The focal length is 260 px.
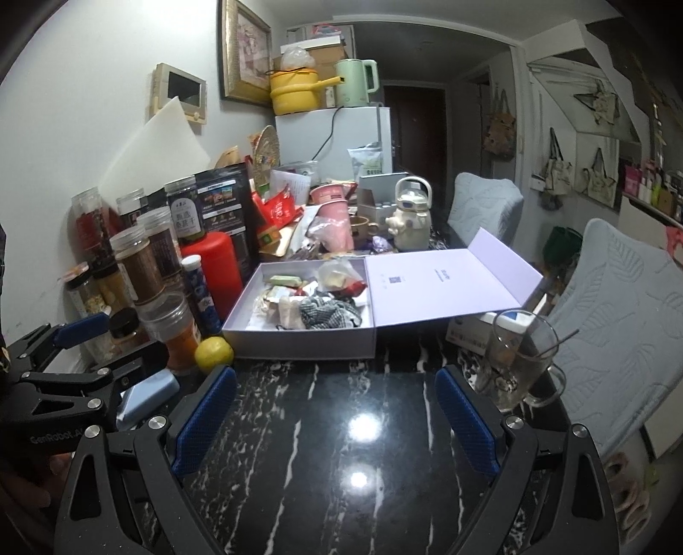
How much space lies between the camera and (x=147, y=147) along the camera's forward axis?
16.03 inches

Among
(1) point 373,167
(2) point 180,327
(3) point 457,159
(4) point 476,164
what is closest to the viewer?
(2) point 180,327

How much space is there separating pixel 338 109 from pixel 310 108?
126mm

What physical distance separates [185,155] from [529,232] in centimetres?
228.7

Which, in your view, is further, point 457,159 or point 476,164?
point 457,159

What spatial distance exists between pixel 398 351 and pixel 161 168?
633mm

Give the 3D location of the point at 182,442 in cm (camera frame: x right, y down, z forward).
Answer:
(-5.0, 4.9, 6.4)

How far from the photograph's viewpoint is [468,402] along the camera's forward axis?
3.33 inches

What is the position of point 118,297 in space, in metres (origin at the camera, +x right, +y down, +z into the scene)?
(-0.385, 0.012, 0.347)

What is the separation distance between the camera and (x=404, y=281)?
0.426 metres

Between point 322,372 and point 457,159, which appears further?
point 457,159

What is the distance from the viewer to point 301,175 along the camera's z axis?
0.667m

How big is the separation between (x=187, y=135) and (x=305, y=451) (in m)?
0.749

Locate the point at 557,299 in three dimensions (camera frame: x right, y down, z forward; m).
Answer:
(1.353, 0.049, 1.190)

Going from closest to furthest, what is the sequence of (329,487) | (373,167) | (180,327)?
(329,487) < (180,327) < (373,167)

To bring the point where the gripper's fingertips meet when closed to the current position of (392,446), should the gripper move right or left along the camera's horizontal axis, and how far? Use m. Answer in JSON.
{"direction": "right", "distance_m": 0.062}

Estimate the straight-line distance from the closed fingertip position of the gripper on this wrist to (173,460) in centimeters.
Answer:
9.0

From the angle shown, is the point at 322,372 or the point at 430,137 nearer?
the point at 322,372

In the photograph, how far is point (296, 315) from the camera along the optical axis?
0.399m

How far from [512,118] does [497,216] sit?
1777 millimetres

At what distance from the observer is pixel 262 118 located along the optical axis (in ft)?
3.351

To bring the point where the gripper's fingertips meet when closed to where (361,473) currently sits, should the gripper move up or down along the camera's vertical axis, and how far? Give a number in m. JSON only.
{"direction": "down", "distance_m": 0.155}

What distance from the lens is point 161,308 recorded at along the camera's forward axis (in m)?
0.323

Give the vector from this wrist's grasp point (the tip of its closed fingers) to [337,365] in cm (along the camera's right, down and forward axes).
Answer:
(0.0, 7.1, 24.1)

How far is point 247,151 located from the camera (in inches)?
36.93

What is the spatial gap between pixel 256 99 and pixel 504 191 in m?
1.005

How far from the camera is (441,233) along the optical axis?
2.643 ft
